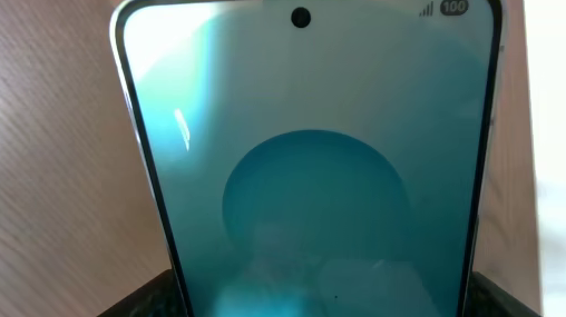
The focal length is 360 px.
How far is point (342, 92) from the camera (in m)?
0.070
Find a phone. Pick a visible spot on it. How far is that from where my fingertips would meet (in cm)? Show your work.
Where the fingertips would meet: pixel (314, 294), depth ≈ 9.5 cm
Phone: pixel (309, 87), depth ≈ 7.0 cm
Ahead = object depth - fingertip depth = 7.0 - 9.5 = -2.5 cm
Right of the fingertips ≈ -0.1 cm
Down from the fingertips ≈ -4.9 cm
Total distance = √(ahead² + right² + down²) = √((-2.5)² + (-0.1)² + (-4.9)²) = 5.5 cm
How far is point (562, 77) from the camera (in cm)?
38.7
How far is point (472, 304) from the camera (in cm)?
8.4
